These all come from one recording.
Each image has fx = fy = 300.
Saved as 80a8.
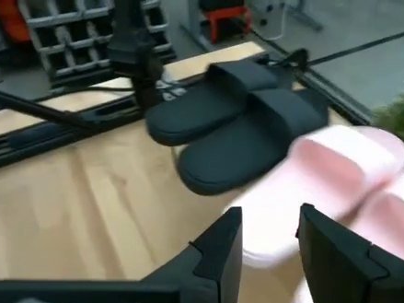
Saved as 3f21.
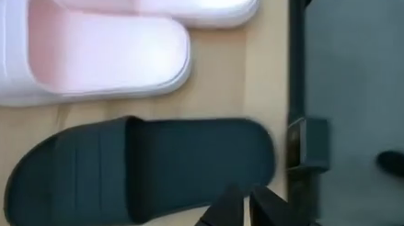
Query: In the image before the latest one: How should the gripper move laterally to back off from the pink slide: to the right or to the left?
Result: left
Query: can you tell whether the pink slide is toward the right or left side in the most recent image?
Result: left
